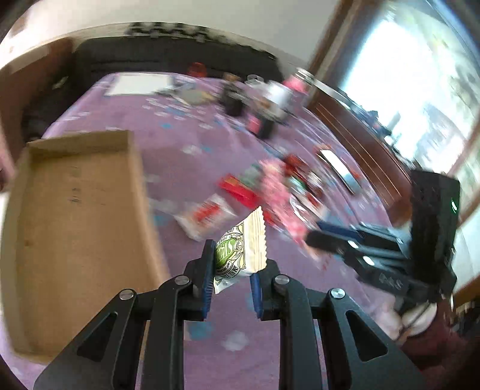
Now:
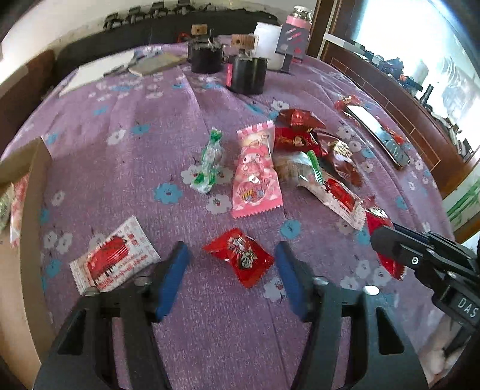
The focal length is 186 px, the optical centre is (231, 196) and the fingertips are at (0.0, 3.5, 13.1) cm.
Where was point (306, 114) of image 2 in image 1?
[296, 157]
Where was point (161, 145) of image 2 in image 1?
[223, 162]
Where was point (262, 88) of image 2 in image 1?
[270, 136]
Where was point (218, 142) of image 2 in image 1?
[254, 167]
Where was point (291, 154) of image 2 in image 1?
[288, 178]
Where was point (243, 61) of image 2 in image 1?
[265, 119]
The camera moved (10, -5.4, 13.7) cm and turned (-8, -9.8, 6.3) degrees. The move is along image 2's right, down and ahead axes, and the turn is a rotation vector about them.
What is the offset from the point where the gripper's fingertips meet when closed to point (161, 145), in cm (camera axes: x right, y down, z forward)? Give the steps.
Match in image 1: (223, 162)
Lens distortion: small
Without the rotation = (223, 162) rotated by (8, 9.8, -6.3) degrees = (250, 133)
Disparity in x = 250 − 161 = 89 px
Pixels from centre = 250 − 231 = 19 px
Depth = (focal length × move right − pixels from centre × move ahead) ÷ disparity = (186 × 10 − 19 × 13.7) ÷ 89 = (1860 − 260.3) ÷ 89 = 1599.7 ÷ 89 = 18.0 cm
Right of the camera ≈ -7.3 cm
Down from the camera ≈ -5.3 cm
From the fingertips = (right, down, depth) − fingertips = (-7.3, -5.3, 18.0) − (0.0, 3.5, 13.1) = (-7.3, -8.8, 4.9) cm
Between the fingers? no
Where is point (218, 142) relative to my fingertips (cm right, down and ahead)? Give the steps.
Match in image 1: (254, 167)
Lens distortion: small
Without the rotation = (254, 167) rotated by (8, 9.8, -6.3) degrees = (284, 134)
Disparity in x = 284 − 218 = 66 px
Pixels from centre = 284 − 231 = 53 px
Depth = (focal length × move right − pixels from centre × move ahead) ÷ disparity = (186 × 10 − 53 × 13.7) ÷ 66 = (1860 − 726.1) ÷ 66 = 1133.9 ÷ 66 = 17.2 cm
Right of the camera ≈ -1.2 cm
Down from the camera ≈ -5.2 cm
From the fingertips = (right, down, depth) − fingertips = (-1.2, -5.2, 17.2) − (0.0, 3.5, 13.1) = (-1.2, -8.7, 4.1) cm
Between the fingers? no
